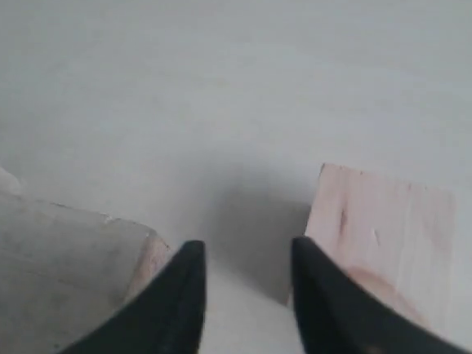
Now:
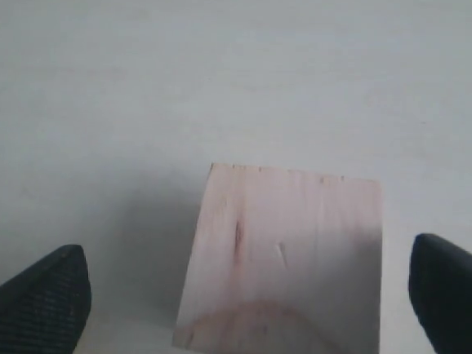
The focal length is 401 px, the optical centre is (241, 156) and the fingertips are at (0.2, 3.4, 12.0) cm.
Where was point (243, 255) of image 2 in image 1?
[347, 235]
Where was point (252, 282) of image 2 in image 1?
[352, 254]
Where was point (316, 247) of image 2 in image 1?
[403, 236]
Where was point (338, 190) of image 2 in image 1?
[422, 196]
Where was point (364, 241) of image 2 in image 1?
[440, 237]
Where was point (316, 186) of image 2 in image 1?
[405, 190]
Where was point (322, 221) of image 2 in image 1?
[408, 218]
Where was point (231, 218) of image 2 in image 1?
[338, 206]
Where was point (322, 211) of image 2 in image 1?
[408, 210]
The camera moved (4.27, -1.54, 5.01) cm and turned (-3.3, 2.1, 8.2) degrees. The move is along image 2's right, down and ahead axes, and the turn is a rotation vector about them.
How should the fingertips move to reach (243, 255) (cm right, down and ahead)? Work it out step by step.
Match in image 1: (347, 235)
Lens distortion: small
With the camera's turn undone = (347, 235) rotated by (3.3, -2.1, -8.2) degrees = (339, 196)
Shift in x = 339 - 243 = 96 px
Pixels from centre = 339 - 241 = 98 px
Depth = (focal length × move right - pixels from centre × move ahead) / shift = (401 × 4.27 - 98 × 5.01) / 96 = (1712.27 - 490.98) / 96 = 1221.29 / 96 = 12.7 cm
Right of the camera = (x - centre x) × depth / focal length = (243 - 241) × 12.7 / 401 = 0.1 cm
Down from the camera = (y - centre y) × depth / focal length = (255 - 156) × 12.7 / 401 = 3.1 cm
From the fingertips = (right, down, depth) - fingertips = (0.1, 3.1, 12.7) - (0.2, 3.4, 12.0) = (-0.1, -0.3, 0.7) cm
Between the fingers? maybe
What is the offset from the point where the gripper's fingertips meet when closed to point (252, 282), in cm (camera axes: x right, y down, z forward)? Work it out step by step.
Match in image 1: (352, 254)
Lens distortion: small
With the camera's turn undone = (352, 254) rotated by (3.3, -2.1, -8.2) degrees = (346, 214)
Shift in x = 346 - 252 = 94 px
Pixels from centre = 346 - 241 = 105 px
Depth = (focal length × move right - pixels from centre × move ahead) / shift = (401 × 4.27 - 105 × 5.01) / 94 = (1712.27 - 526.05) / 94 = 1186.22 / 94 = 12.6 cm
Right of the camera = (x - centre x) × depth / focal length = (252 - 241) × 12.6 / 401 = 0.3 cm
Down from the camera = (y - centre y) × depth / focal length = (282 - 156) × 12.6 / 401 = 4.0 cm
From the fingertips = (right, down, depth) - fingertips = (0.3, 4.0, 12.6) - (0.2, 3.4, 12.0) = (0.1, 0.6, 0.6) cm
Between the fingers? yes
